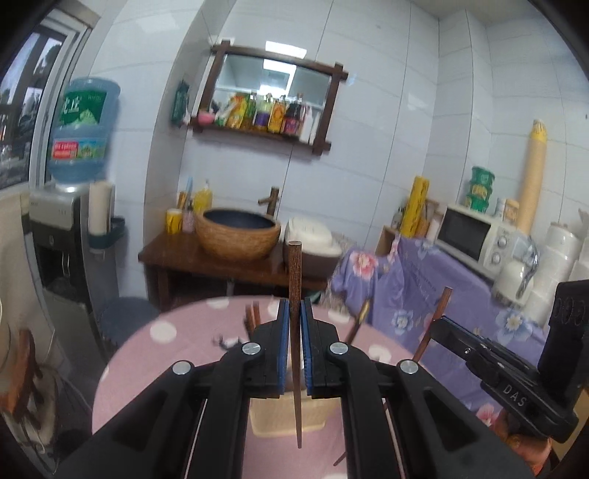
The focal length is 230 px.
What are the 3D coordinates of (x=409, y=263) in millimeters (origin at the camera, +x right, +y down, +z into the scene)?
(609, 88, 1092)

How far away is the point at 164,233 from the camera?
3.213ft

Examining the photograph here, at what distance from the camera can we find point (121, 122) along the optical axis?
0.598 m

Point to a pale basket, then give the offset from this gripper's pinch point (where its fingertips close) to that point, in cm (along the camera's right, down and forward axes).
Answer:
[286, 415], offset (-1.2, 20.9, 13.0)

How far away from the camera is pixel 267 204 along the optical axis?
122.3cm

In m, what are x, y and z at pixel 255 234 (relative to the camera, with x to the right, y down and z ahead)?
(-0.150, -0.047, 0.855)

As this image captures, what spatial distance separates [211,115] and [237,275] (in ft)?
2.608

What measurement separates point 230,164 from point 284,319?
1.177 metres

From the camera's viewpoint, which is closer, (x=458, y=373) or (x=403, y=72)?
(x=458, y=373)

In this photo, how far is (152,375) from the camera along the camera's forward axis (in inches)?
12.80

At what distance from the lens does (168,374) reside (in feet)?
0.199

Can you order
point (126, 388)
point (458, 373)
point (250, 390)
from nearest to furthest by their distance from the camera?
1. point (250, 390)
2. point (126, 388)
3. point (458, 373)

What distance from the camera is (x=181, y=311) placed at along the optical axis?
1.749ft

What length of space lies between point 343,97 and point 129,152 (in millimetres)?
1134

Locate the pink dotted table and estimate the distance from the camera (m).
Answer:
[176,331], 0.462 m

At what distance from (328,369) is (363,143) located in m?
1.356

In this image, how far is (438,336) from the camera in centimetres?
14.0

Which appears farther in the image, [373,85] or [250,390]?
[373,85]

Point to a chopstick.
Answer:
(295, 272)

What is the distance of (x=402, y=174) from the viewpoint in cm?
129.9
